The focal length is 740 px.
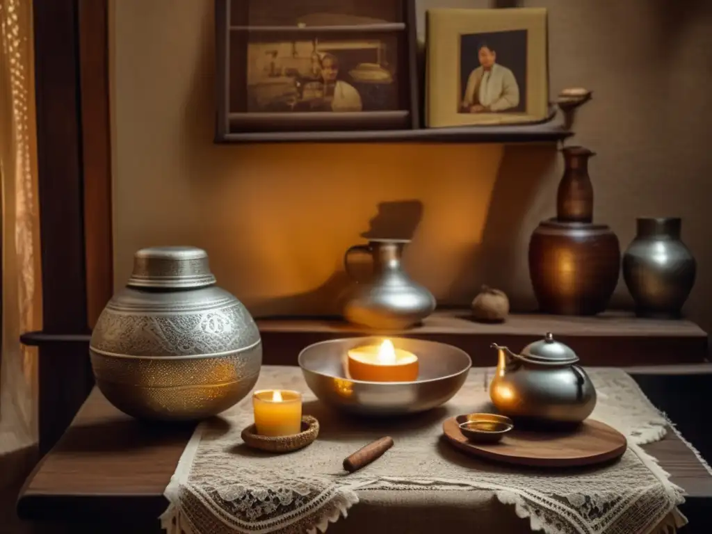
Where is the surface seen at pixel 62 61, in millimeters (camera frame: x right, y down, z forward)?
(-692, -485, 1751)

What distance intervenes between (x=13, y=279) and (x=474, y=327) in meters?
1.22

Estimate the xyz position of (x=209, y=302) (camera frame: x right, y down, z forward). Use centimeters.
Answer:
(-21, 5, 108)

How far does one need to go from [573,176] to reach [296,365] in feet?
2.51

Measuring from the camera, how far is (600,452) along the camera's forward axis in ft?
3.06

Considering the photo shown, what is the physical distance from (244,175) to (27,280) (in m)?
0.67

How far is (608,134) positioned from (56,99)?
4.40ft

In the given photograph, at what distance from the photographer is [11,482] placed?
1.92m

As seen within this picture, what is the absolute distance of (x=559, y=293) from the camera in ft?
5.58

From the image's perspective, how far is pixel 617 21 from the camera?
70.9 inches

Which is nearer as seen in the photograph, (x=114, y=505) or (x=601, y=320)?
(x=114, y=505)

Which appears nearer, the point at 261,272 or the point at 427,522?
the point at 427,522

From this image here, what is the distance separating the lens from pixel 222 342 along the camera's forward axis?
1.05m

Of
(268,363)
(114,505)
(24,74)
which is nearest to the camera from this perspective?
(114,505)

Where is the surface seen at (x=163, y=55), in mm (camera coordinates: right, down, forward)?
(-470, -515, 1811)

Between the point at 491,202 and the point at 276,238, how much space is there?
55 cm

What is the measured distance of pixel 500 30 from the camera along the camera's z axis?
1745 millimetres

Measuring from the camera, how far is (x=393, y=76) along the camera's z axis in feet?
5.68

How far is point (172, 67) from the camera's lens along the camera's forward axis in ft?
5.95

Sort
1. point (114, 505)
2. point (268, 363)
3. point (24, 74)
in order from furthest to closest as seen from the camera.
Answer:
point (24, 74), point (268, 363), point (114, 505)

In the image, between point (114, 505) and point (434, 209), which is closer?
point (114, 505)

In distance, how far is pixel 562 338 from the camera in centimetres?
156

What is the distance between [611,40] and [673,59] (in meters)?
0.16
